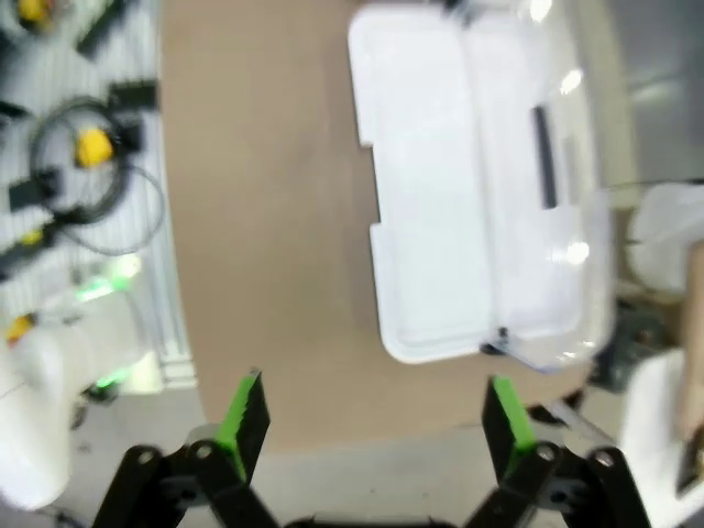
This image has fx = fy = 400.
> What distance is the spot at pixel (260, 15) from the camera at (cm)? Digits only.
45.5
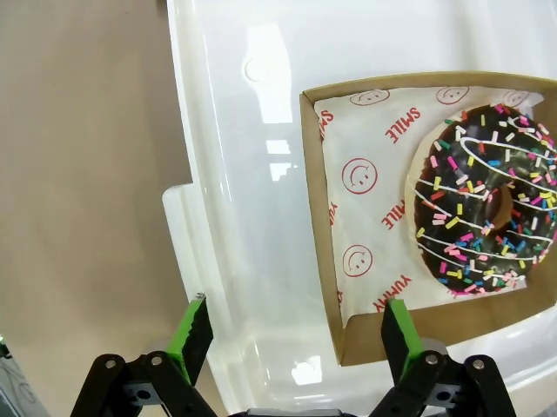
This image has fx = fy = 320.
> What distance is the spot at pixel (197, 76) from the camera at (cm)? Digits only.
14.4
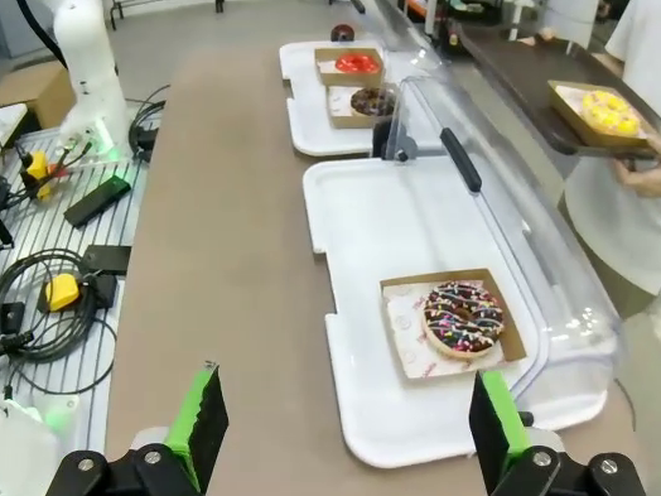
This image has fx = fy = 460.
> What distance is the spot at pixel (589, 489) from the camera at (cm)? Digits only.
8.2
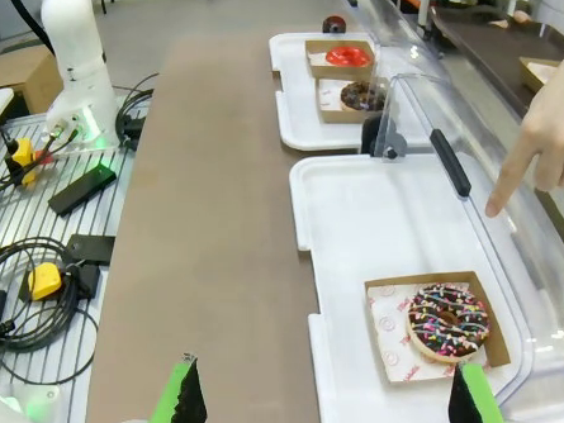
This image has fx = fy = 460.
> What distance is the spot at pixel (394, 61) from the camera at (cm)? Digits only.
62.4
